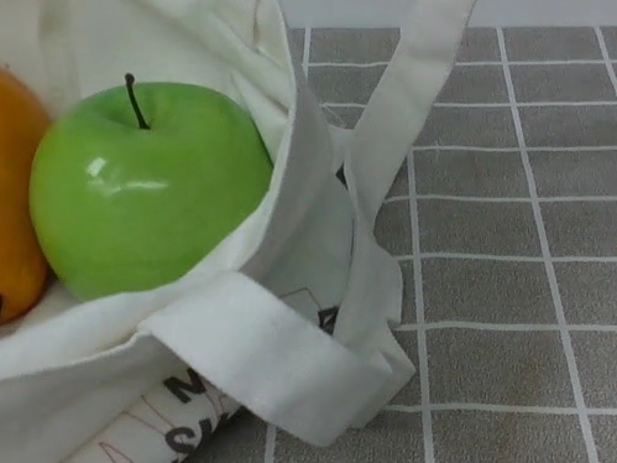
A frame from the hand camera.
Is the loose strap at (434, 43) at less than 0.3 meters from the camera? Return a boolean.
False
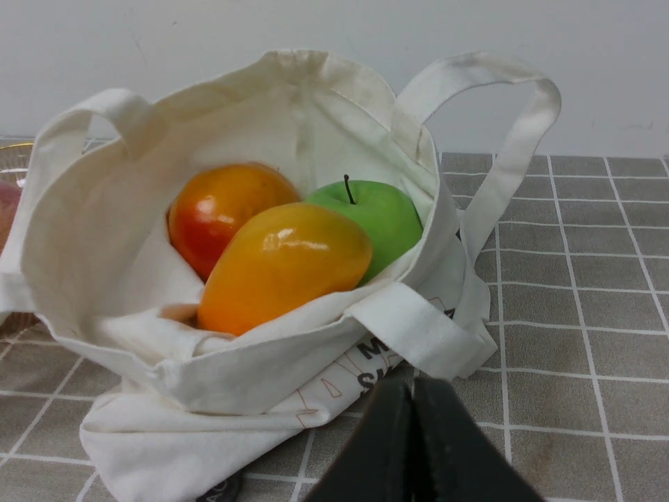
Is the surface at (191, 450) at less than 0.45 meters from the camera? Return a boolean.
True
